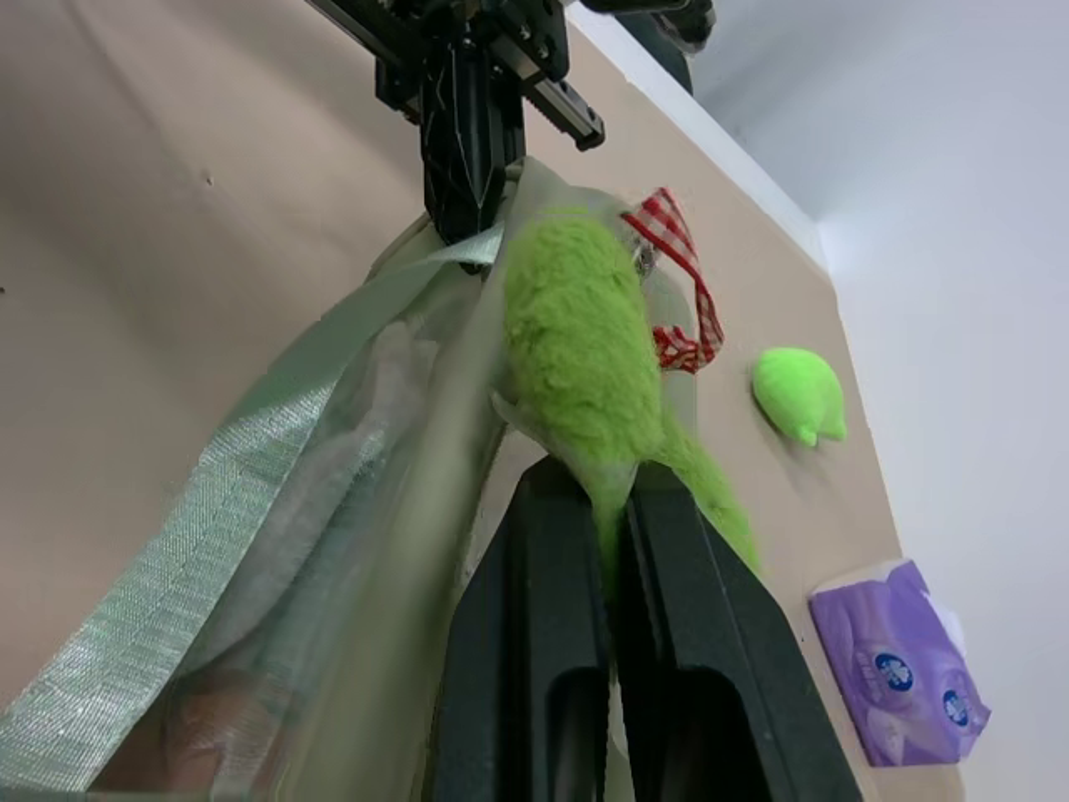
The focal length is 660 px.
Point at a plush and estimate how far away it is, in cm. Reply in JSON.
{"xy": [568, 353], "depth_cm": 8.4}
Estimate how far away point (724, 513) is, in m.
0.11
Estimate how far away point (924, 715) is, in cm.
39.3
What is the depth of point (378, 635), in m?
0.09
